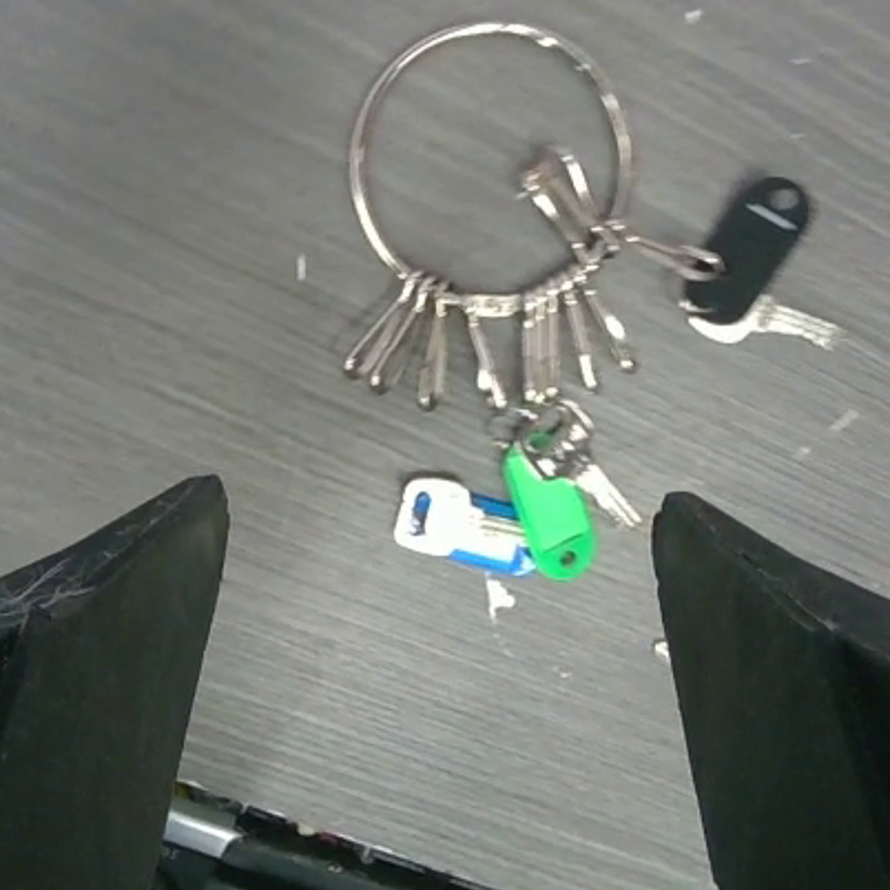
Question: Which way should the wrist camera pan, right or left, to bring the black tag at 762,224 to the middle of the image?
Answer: right

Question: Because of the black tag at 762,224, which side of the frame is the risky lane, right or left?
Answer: right

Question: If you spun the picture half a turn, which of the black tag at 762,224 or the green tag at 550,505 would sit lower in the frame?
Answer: the black tag

